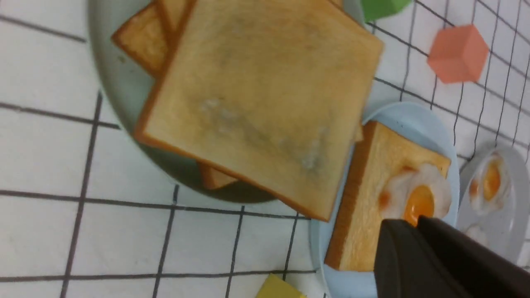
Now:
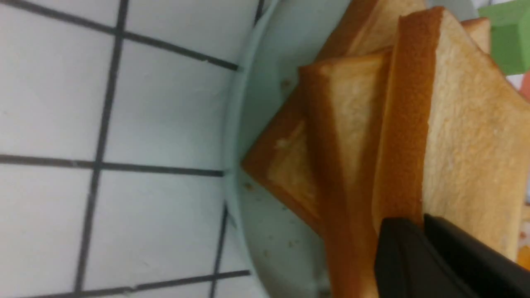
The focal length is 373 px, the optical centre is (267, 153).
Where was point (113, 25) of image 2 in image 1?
out of view
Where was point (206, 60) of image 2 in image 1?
out of view
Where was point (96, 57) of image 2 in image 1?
out of view
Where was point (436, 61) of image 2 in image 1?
out of view
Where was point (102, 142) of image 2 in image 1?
out of view
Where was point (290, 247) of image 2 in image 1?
hidden
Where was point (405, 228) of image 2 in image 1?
on the gripper
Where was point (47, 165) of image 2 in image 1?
out of view
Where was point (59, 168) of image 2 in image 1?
out of view
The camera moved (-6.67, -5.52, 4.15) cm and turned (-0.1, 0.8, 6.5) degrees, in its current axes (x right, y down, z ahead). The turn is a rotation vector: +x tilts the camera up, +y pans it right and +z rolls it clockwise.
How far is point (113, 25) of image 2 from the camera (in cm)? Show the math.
Same point in image 1: out of view, so can't triangulate
Depth by eye ≈ 11.0 cm
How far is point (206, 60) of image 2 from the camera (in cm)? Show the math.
Same point in image 1: out of view, so can't triangulate
Depth by eye ≈ 13.0 cm
